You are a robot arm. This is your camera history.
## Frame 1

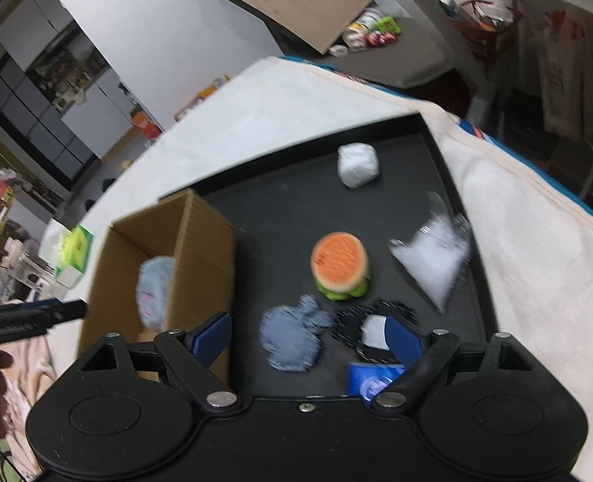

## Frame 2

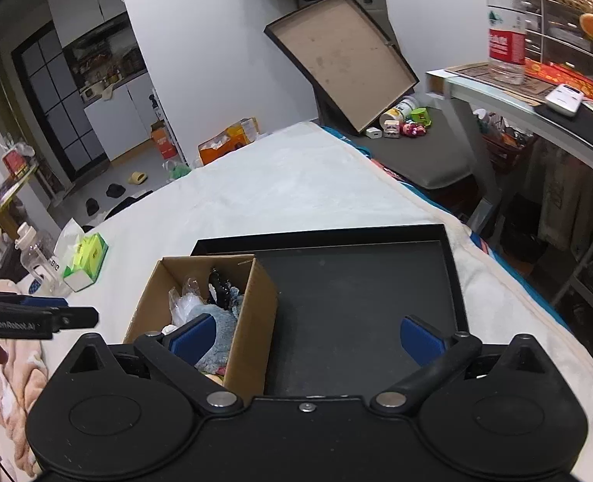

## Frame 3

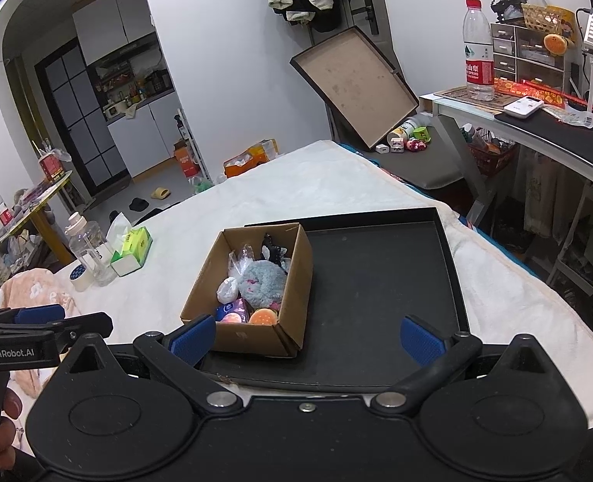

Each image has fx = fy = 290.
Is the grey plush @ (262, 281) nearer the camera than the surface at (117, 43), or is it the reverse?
Between the grey plush @ (262, 281) and the surface at (117, 43), the one more in the foreground is the grey plush @ (262, 281).
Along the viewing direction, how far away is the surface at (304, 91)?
The surface at (304, 91) lies at roughly 70.1 inches from the camera.
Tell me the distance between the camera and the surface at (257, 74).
The distance between the camera and the surface at (257, 74) comes out to 62.9 inches.
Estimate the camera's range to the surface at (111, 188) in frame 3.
The surface at (111, 188) in frame 3 appears at a camera distance of 112.5 inches.
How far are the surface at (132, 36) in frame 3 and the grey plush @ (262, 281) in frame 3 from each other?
Going straight from the surface at (132, 36) in frame 3 to the grey plush @ (262, 281) in frame 3 covers 119.8 inches.
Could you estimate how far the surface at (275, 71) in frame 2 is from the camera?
Along the camera's viewing axis, the surface at (275, 71) in frame 2 is 60.3 inches out.
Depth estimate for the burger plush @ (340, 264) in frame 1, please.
The burger plush @ (340, 264) in frame 1 appears at a camera distance of 9.8 inches.
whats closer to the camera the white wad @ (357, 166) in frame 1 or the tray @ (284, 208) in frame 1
Looking at the white wad @ (357, 166) in frame 1 and the tray @ (284, 208) in frame 1, what sits nearer the lens is the white wad.
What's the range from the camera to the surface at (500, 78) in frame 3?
From the lens, the surface at (500, 78) in frame 3 is about 20.9 inches away.
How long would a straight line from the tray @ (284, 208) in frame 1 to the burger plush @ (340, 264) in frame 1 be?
The distance of the tray @ (284, 208) in frame 1 from the burger plush @ (340, 264) in frame 1 is about 5.1 inches.
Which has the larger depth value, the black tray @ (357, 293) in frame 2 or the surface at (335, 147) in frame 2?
Comparing the black tray @ (357, 293) in frame 2 with the surface at (335, 147) in frame 2, the object at greater depth is the surface at (335, 147) in frame 2.
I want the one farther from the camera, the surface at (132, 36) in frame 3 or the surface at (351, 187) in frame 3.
Out of the surface at (132, 36) in frame 3 and the surface at (351, 187) in frame 3, the one further from the camera is the surface at (132, 36) in frame 3.
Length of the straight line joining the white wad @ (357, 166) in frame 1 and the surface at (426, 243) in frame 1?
distance from the white wad @ (357, 166) in frame 1 to the surface at (426, 243) in frame 1 is roughly 4.8 inches
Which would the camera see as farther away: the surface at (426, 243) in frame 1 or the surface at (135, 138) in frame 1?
Between the surface at (426, 243) in frame 1 and the surface at (135, 138) in frame 1, the more distant from the lens is the surface at (135, 138) in frame 1.
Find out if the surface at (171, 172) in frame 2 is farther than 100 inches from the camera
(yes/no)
No
